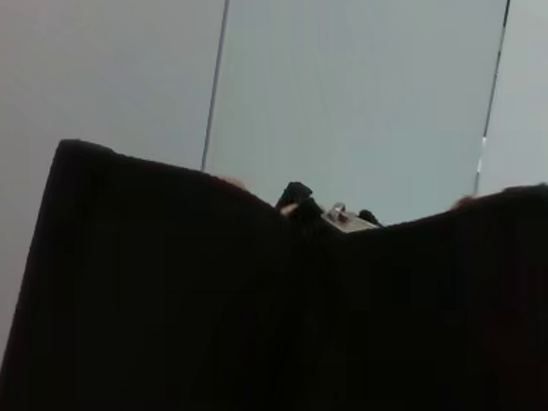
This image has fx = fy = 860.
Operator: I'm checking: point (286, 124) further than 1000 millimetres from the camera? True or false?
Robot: False
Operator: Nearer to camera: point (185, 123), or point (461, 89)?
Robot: Point (185, 123)
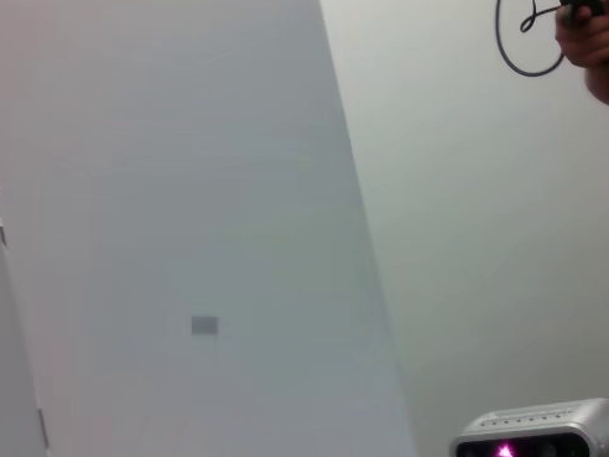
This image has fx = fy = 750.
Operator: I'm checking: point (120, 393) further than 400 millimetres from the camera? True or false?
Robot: True
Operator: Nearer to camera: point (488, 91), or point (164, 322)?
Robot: Point (164, 322)
